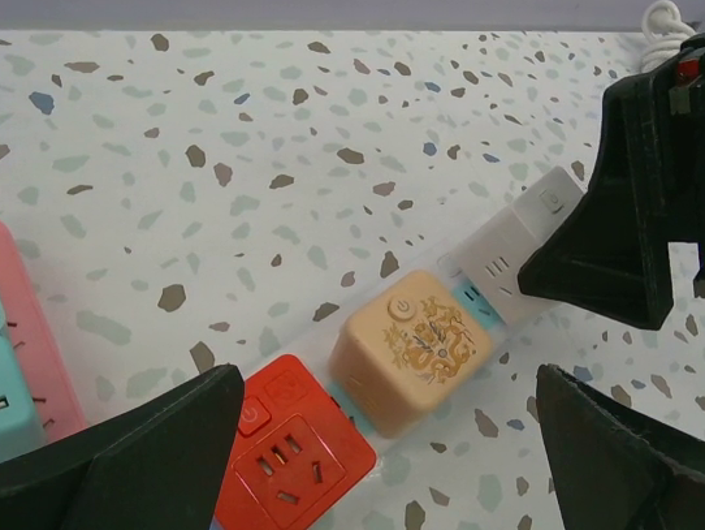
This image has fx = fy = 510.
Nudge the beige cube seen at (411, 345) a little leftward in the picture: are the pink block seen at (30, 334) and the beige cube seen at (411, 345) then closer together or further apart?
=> closer together
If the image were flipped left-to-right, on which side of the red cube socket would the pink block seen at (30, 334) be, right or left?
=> right
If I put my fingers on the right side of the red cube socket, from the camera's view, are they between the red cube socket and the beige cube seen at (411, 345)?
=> yes
